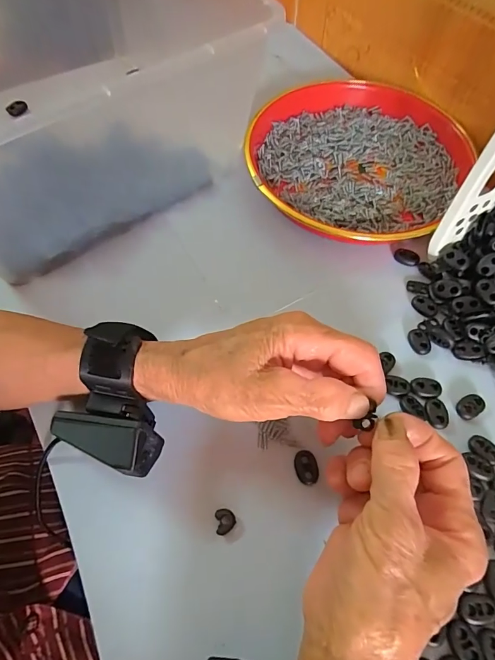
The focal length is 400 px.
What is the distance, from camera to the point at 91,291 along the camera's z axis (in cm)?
36.5

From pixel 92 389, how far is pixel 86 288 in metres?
0.14

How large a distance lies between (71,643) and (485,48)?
0.62 metres

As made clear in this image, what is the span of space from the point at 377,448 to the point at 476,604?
4.70 inches

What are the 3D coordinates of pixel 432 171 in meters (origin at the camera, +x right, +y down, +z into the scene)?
(0.187, -0.161, 0.403)

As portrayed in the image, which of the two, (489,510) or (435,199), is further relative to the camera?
(435,199)

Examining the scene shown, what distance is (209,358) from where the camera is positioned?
0.707 ft

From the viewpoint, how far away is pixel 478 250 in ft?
1.06

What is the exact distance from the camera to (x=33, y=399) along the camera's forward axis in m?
0.27

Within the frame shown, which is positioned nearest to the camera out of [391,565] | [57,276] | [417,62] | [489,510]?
[391,565]

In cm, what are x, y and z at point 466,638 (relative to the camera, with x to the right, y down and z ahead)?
(12.0, 16.9, 21.8)

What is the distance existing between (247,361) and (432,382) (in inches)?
6.41

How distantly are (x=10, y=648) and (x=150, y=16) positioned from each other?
0.69 metres

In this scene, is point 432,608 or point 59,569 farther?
point 59,569

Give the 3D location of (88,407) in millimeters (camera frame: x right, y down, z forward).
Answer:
(-100, 49, 250)

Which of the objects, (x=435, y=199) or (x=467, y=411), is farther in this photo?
(x=435, y=199)

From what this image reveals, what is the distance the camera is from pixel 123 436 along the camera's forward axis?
0.772ft

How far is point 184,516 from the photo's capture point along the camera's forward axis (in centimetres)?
25.8

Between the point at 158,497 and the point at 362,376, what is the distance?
15.5 centimetres

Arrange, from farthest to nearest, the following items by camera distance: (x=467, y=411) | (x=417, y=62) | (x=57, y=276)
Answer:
1. (x=417, y=62)
2. (x=57, y=276)
3. (x=467, y=411)

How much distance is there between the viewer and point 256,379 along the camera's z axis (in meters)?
0.20

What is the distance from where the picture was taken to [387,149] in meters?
0.42

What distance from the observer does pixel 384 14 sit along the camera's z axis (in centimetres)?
42.1
